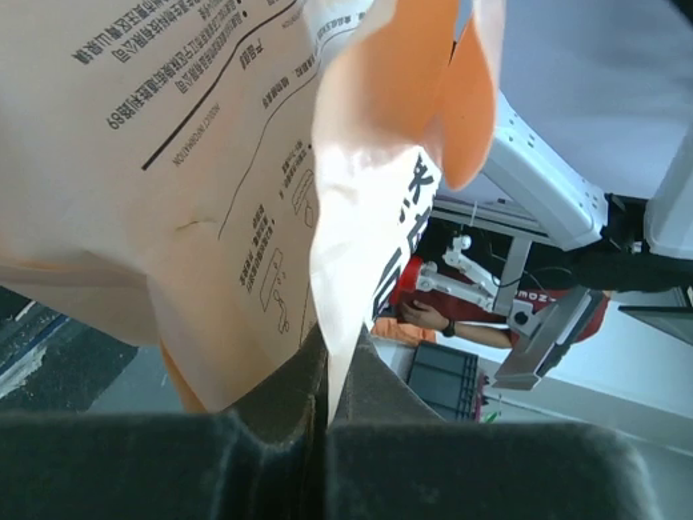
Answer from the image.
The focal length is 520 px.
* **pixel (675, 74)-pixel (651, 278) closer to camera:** Pixel (651, 278)
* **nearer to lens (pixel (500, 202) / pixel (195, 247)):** Pixel (195, 247)
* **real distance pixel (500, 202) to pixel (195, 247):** 728 mm
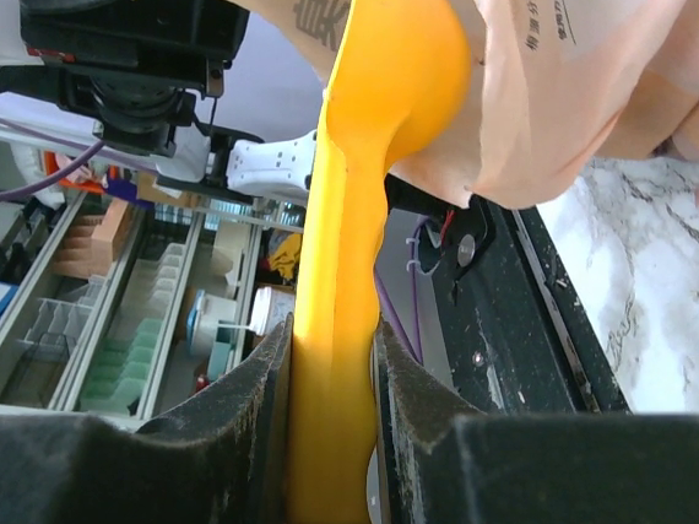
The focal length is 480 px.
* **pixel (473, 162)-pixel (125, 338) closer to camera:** Pixel (473, 162)
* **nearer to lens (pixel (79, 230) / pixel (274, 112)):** Pixel (274, 112)
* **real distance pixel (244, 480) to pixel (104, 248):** 2534 mm
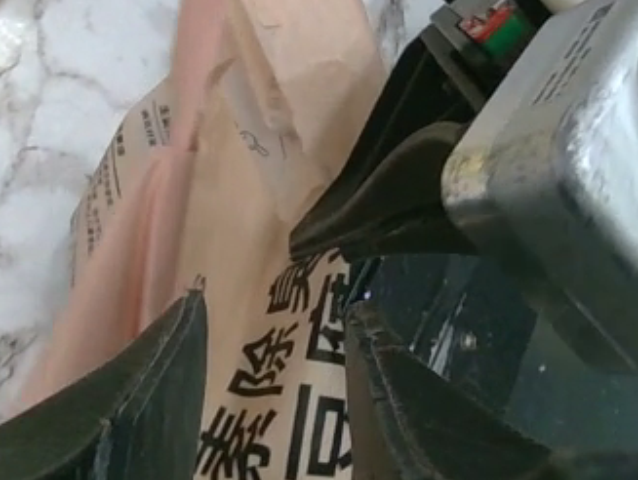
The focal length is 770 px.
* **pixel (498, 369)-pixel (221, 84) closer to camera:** Pixel (221, 84)
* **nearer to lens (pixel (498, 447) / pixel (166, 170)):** Pixel (498, 447)
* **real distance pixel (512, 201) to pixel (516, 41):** 62 mm
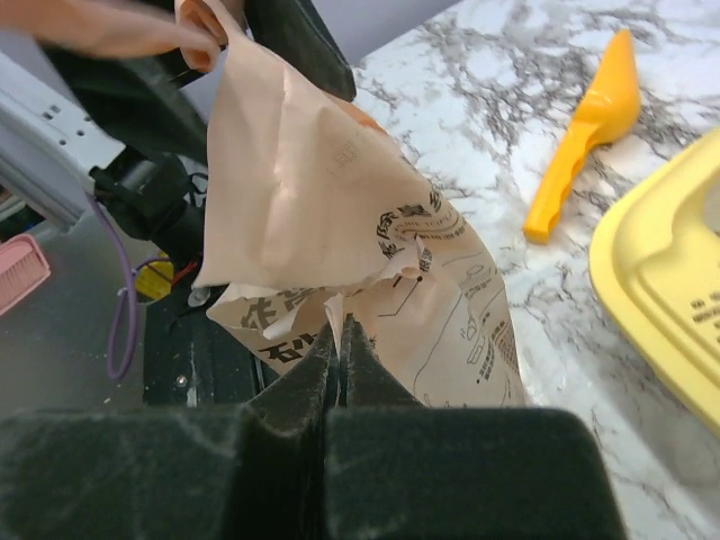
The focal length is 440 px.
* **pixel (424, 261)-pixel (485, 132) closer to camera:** Pixel (424, 261)
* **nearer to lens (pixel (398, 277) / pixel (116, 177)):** Pixel (398, 277)
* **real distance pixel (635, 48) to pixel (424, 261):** 464 mm
